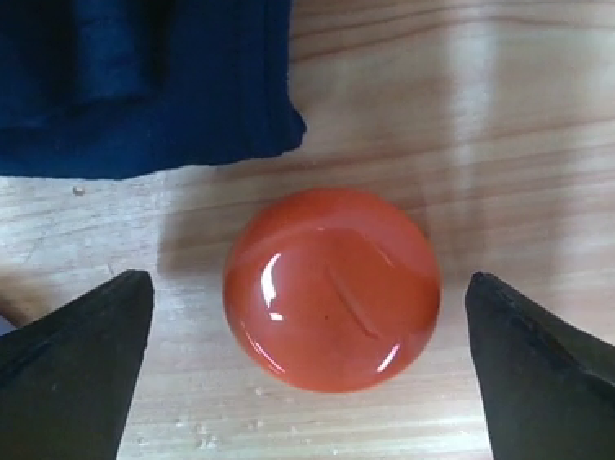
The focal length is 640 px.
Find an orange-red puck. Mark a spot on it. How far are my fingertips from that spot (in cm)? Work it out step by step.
Where the fingertips would meet: pixel (307, 290), depth ~ 14.9 cm
Orange-red puck: pixel (330, 276), depth ~ 13.3 cm
Forward = object depth - fingertip depth = 13.3 - 14.9 = -1.6 cm
Right of the fingertips ~ 0.6 cm
Down from the fingertips ~ -0.5 cm
Distance = sqrt(forward**2 + right**2 + down**2) = sqrt((-1.6)**2 + 0.6**2 + (-0.5)**2) = 1.8 cm
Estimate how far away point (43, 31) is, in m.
0.12
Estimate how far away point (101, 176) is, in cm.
13.5
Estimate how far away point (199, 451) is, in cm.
18.0
